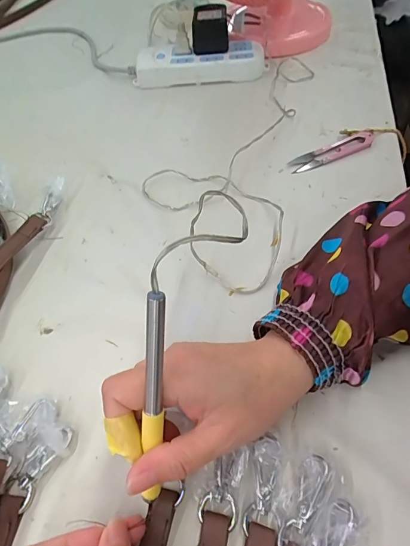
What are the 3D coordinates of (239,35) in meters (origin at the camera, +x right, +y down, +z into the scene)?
(0.055, -0.377, 0.580)

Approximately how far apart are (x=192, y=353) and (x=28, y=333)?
0.557 ft

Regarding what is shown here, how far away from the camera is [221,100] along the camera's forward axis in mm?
519

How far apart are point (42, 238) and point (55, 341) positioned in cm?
12.2

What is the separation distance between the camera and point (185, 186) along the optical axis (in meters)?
0.396

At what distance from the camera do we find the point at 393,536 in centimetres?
20.5

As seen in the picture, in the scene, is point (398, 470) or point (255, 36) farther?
point (255, 36)

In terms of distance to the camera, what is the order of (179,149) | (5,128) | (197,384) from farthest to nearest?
(5,128), (179,149), (197,384)

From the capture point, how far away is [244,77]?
524 mm

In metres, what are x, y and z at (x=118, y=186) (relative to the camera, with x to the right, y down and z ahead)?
(-0.096, -0.096, 0.406)

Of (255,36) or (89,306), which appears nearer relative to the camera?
(89,306)

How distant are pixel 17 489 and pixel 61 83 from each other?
22.05 inches

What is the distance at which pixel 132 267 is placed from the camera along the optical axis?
0.339 meters

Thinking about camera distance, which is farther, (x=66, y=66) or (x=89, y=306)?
(x=66, y=66)

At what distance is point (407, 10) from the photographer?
40.95 inches

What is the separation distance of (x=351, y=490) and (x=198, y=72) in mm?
526

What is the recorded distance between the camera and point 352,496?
219mm

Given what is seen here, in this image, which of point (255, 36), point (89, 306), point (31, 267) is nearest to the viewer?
point (89, 306)

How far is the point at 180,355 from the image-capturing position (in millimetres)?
202

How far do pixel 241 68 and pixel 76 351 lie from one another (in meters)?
0.445

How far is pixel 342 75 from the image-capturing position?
1.683ft

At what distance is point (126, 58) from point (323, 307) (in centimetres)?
52.2

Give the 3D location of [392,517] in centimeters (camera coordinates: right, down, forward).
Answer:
(10.8, 14.1, 21.1)
